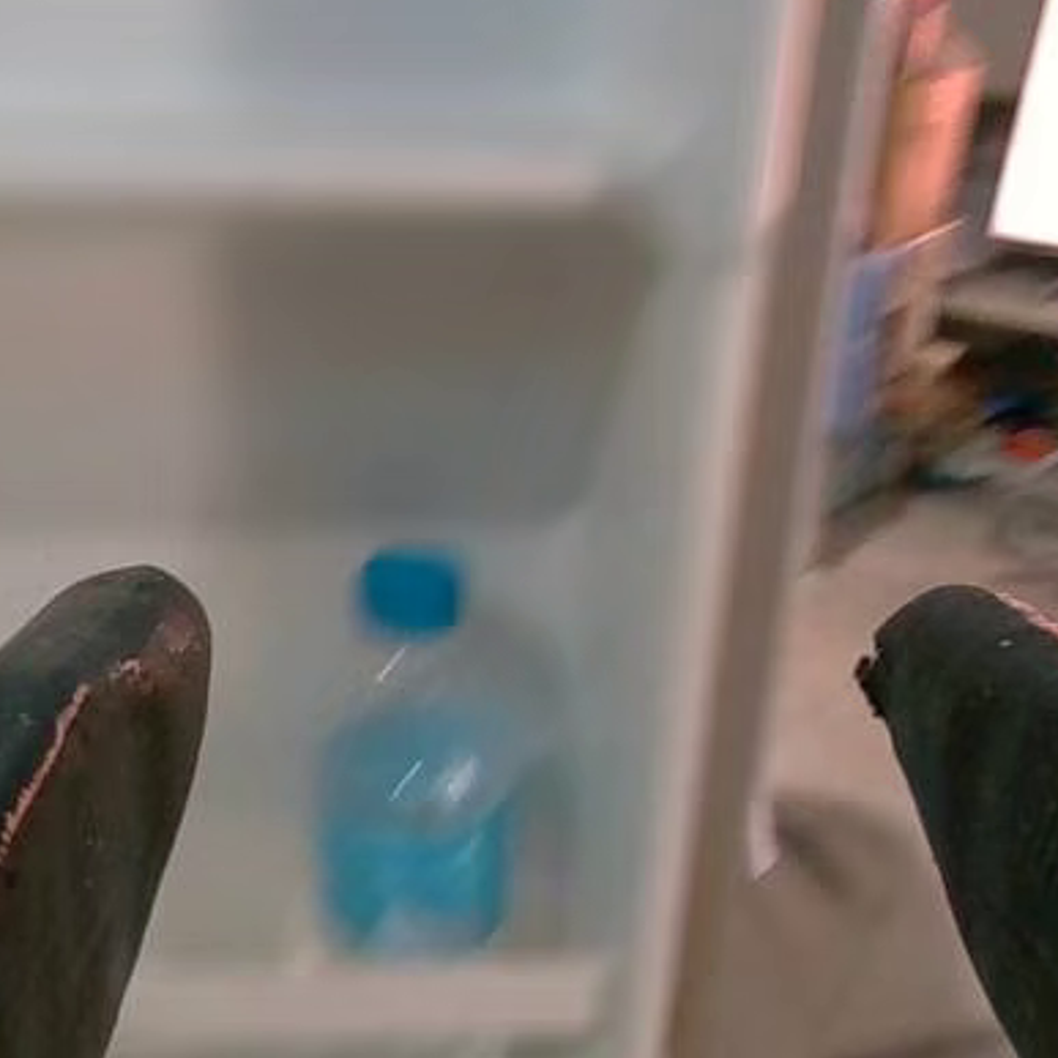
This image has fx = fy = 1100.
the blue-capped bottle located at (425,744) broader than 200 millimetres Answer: No.
